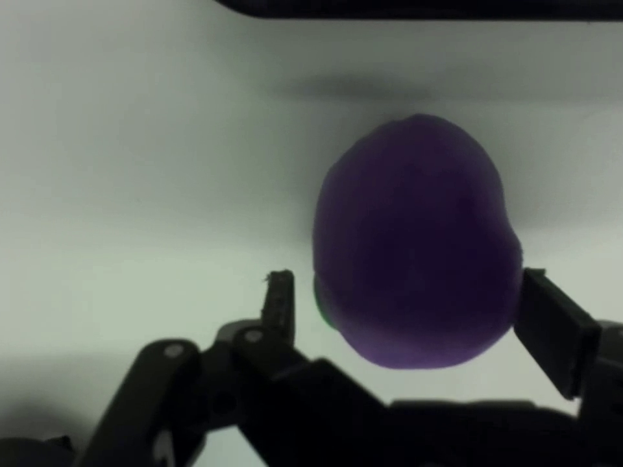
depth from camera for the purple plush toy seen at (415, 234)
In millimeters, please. Depth: 125 millimeters.
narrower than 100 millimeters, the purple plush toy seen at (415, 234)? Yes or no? Yes
